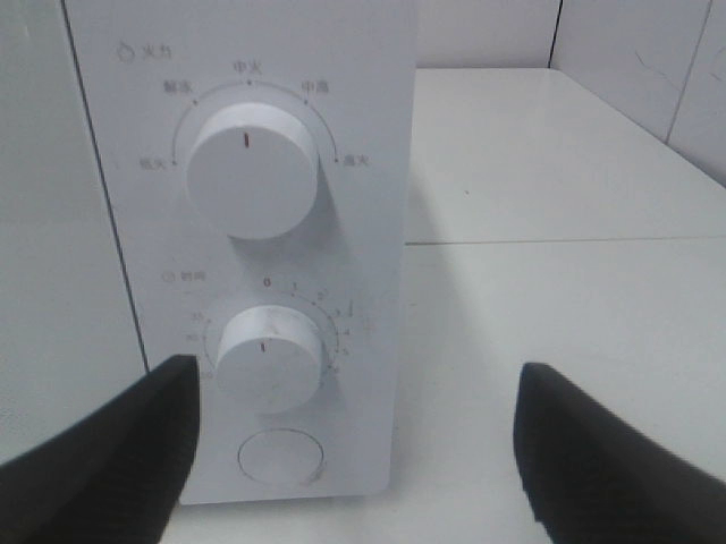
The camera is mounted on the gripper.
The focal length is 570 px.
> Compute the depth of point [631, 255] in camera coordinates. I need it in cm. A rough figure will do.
approx. 48 centimeters
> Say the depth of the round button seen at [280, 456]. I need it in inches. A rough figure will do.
approx. 9 inches
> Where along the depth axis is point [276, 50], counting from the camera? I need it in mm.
approx. 157 millimeters
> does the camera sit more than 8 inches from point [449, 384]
yes
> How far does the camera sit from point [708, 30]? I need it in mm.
approx. 623 millimeters
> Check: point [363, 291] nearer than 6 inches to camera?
no
